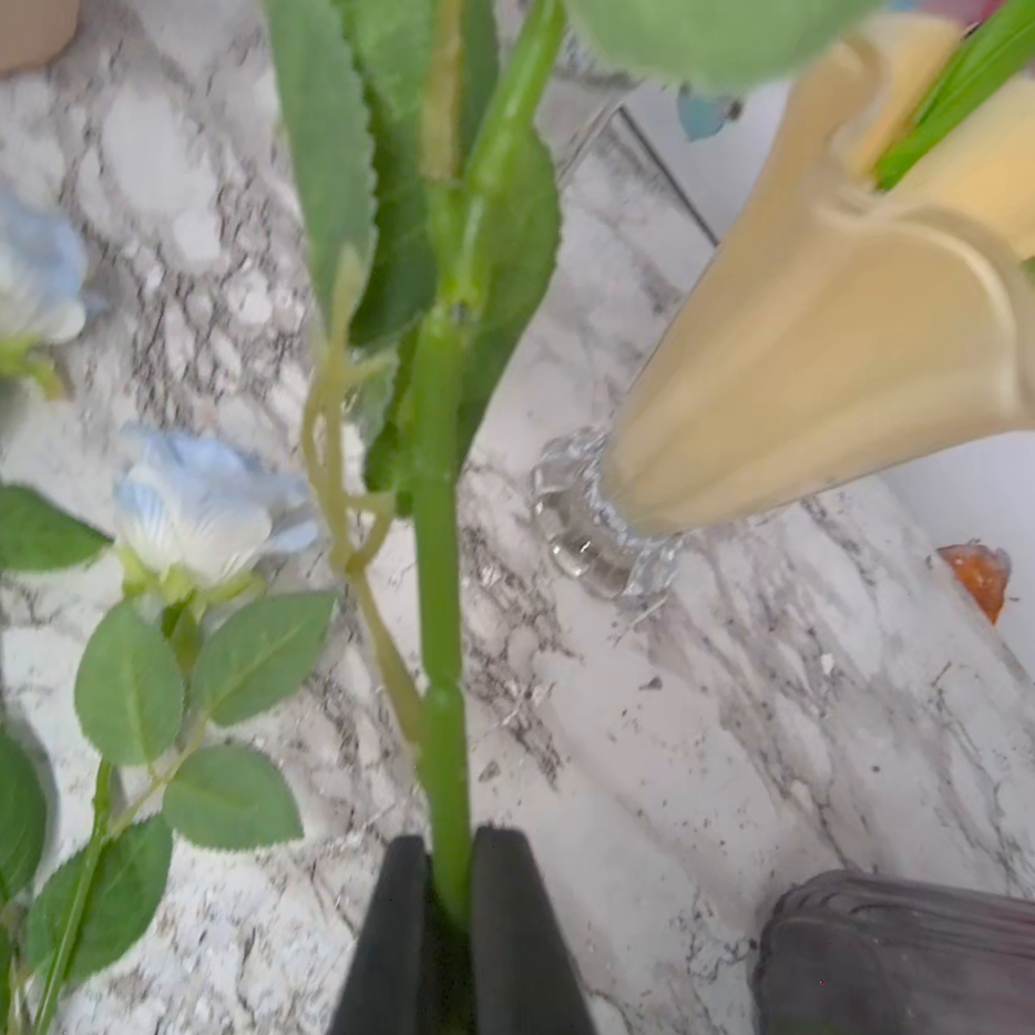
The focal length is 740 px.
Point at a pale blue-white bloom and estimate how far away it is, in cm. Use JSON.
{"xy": [206, 512], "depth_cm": 24.3}
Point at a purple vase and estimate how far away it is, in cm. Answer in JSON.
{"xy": [945, 1006], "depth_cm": 25.0}
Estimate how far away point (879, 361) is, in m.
0.21
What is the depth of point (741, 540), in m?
0.43
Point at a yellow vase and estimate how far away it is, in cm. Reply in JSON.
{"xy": [864, 341], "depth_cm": 20.8}
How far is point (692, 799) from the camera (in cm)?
34.5
